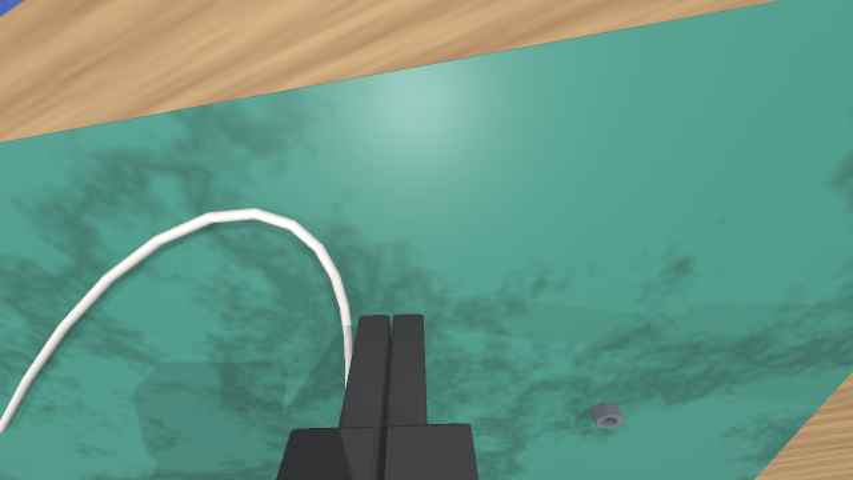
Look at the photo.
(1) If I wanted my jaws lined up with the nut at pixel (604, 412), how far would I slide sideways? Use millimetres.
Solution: right 105 millimetres
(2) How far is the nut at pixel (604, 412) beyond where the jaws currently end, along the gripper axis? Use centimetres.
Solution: roughly 0.6 centimetres
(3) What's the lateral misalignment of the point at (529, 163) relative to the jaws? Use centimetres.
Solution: right 4.5 centimetres
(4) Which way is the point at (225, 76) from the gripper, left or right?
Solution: left
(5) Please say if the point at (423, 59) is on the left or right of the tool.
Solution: right
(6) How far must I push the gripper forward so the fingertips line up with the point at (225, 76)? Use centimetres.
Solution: roughly 1.2 centimetres
